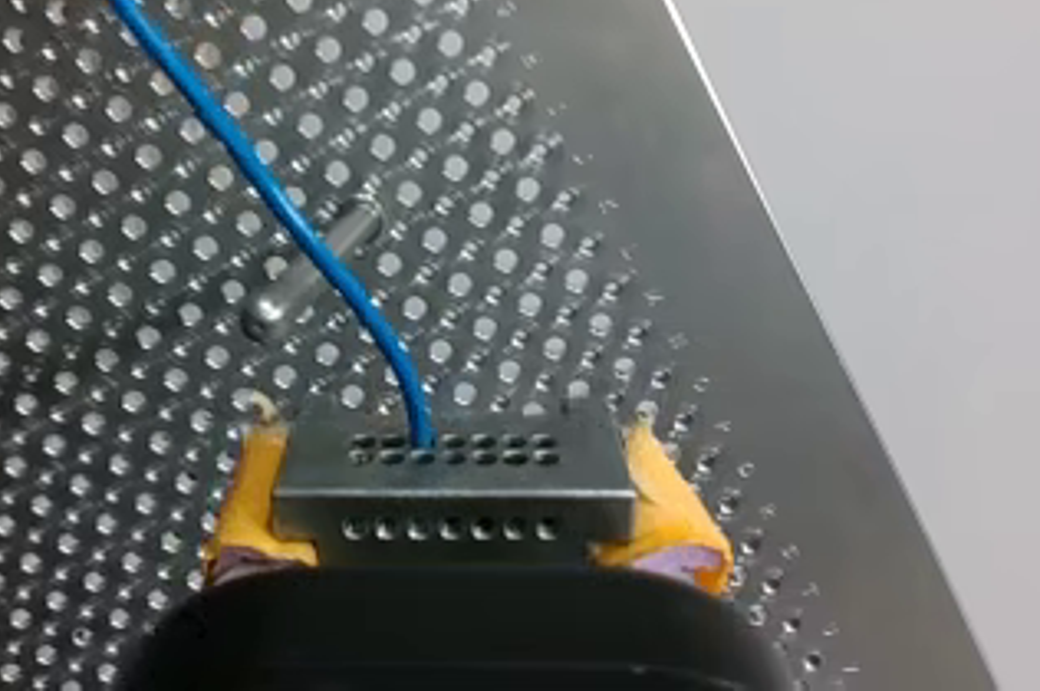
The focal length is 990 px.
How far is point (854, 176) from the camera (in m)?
0.361
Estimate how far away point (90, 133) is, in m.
0.376
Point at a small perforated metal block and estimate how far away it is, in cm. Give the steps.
Pixel: (515, 495)
Edge pixels: (281, 483), (630, 483)
Size in pixels = 630 − 281 = 349 px
True size ≈ 3.9 cm
Depth = focal length × true size ÷ size in pixels = 990 × 3.9 ÷ 349 = 11.1 cm
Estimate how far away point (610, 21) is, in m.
0.351
